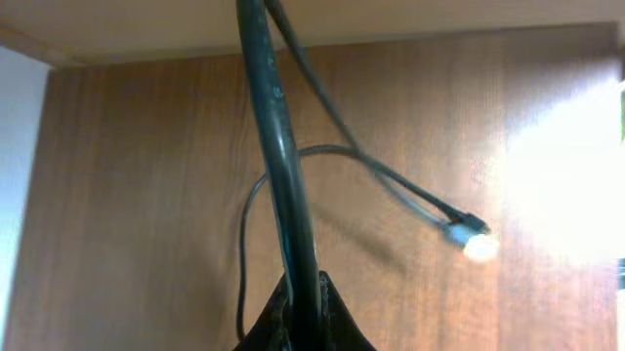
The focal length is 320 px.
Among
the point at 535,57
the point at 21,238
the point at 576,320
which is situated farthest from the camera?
the point at 21,238

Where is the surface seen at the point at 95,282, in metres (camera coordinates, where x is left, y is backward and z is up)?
(0.319, -0.467, -0.161)

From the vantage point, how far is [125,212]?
46.3cm

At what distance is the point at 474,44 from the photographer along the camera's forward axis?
337 mm

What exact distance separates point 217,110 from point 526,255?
0.394 meters

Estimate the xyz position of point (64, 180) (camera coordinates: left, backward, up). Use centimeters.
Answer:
(40.0, -51.3, -1.1)

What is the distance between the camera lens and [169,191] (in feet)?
1.450

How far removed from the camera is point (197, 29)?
38.8 centimetres

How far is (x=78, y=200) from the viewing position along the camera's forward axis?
49.7 centimetres

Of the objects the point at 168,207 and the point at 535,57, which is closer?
the point at 535,57

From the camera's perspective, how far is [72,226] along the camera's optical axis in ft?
1.624

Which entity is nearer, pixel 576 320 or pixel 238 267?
pixel 576 320

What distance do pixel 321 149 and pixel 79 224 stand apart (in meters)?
0.406

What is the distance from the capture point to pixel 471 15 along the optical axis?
1.054 ft

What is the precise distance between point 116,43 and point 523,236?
1.842ft

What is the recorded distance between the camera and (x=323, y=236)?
0.363 m

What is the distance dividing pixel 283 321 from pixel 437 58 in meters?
0.354

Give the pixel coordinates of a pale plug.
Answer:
(467, 231)
